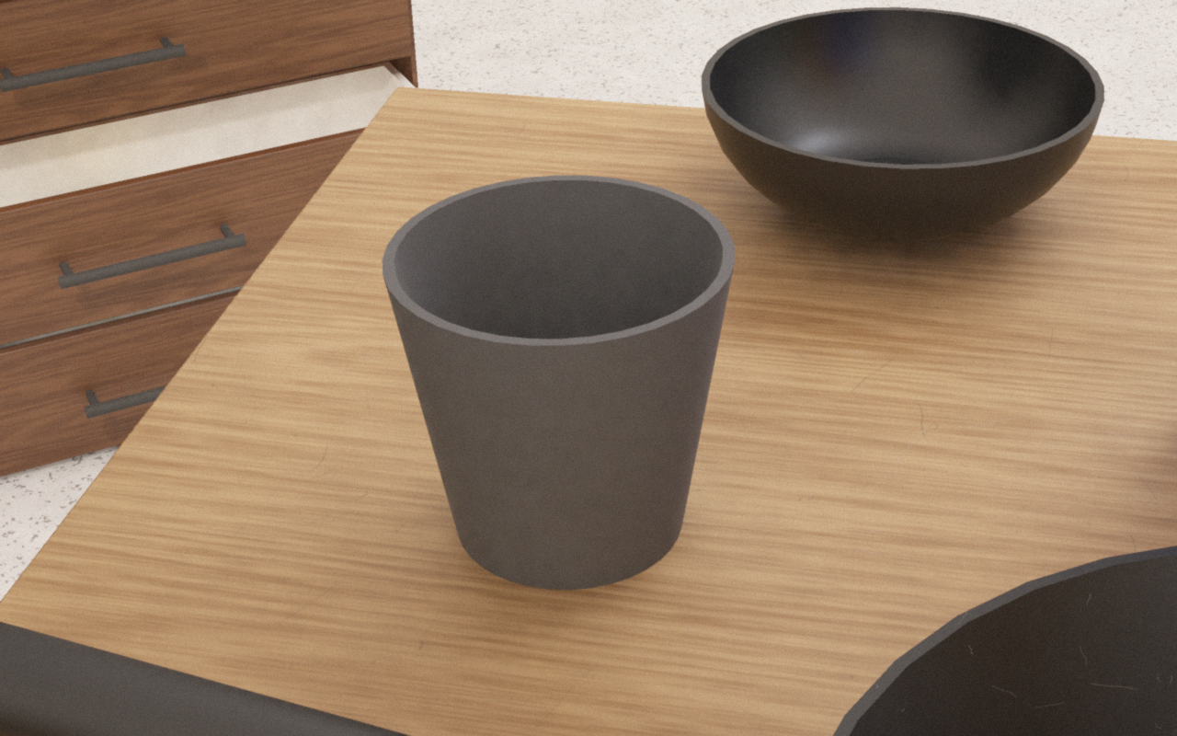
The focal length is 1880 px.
Prompt: How far from the camera would you say the bowl at [900, 116] is?
Options: 437.7 cm | 130.3 cm | 71.1 cm | 238.8 cm
Response: 71.1 cm

Prompt: How far from the camera would you say the cup at [563, 414] is?
Options: 93.2 cm | 45.3 cm
Response: 45.3 cm

Prompt: How far from the camera would you say the point at [400, 533] is?
Options: 51.8 cm | 96.3 cm
Response: 51.8 cm

Prompt: How far from the camera would you say the point at [1079, 28] is?
Options: 108.4 cm | 165.1 cm | 71.2 cm | 251.4 cm
Response: 251.4 cm

Prompt: How far from the camera would you say the point at [291, 631] is?
Options: 22.2 cm | 48.4 cm
Response: 48.4 cm

Prompt: How far from the camera would you say the point at [1091, 691] is?
Options: 42.3 cm | 72.2 cm
Response: 42.3 cm

Prompt: Which lies at a shorter distance from the camera: the point at [848, 424] or the point at [1159, 79]?
Options: the point at [1159, 79] | the point at [848, 424]
Response: the point at [848, 424]

